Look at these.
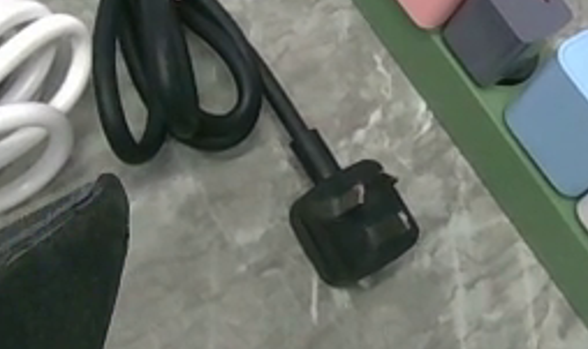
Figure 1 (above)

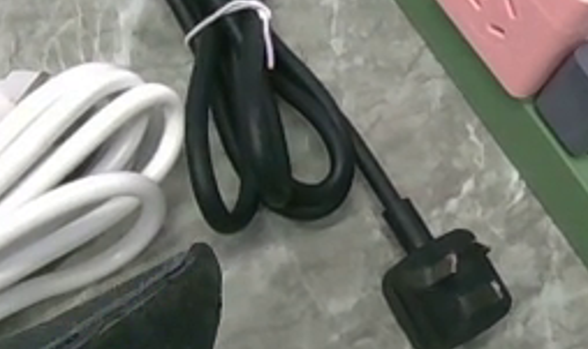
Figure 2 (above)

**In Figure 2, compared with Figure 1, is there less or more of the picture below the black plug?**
Less

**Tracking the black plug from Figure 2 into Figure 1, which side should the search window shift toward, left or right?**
Left

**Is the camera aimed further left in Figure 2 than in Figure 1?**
Yes

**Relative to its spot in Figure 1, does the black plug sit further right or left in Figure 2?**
Right

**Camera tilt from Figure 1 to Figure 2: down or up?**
Up

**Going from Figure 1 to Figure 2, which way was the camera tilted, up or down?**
Up

